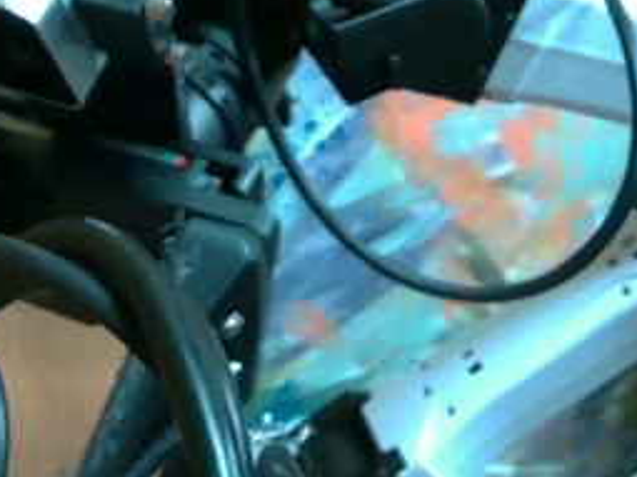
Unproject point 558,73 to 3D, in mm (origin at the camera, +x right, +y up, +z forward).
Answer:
(94, 65, 326)

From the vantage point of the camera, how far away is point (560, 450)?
1688 mm

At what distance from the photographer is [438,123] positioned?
1097mm

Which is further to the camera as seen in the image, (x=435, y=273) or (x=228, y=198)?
(x=435, y=273)

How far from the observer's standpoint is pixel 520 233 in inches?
50.40

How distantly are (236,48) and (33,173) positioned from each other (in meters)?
0.087

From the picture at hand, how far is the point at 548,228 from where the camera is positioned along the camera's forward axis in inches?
50.98

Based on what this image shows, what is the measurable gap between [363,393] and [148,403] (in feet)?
0.971

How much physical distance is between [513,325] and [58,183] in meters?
0.297

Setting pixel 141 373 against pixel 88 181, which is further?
pixel 88 181

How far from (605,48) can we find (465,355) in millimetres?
193

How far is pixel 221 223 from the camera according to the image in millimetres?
209

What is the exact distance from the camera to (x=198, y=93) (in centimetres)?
25.3

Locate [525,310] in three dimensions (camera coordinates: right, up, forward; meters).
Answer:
(0.110, -0.038, 0.451)

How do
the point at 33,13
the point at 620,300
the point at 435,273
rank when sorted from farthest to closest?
the point at 435,273 > the point at 620,300 > the point at 33,13

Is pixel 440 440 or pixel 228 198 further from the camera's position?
pixel 440 440

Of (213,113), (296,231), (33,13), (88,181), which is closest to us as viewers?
(33,13)

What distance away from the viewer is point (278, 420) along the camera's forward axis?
1319mm

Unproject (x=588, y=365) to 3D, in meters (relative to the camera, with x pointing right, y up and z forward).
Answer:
(0.138, -0.065, 0.438)

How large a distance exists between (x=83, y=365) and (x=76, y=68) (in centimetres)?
51.6

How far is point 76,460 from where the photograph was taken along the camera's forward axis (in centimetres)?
57.5

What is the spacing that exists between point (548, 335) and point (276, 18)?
0.775ft

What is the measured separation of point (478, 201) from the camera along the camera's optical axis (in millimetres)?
1208
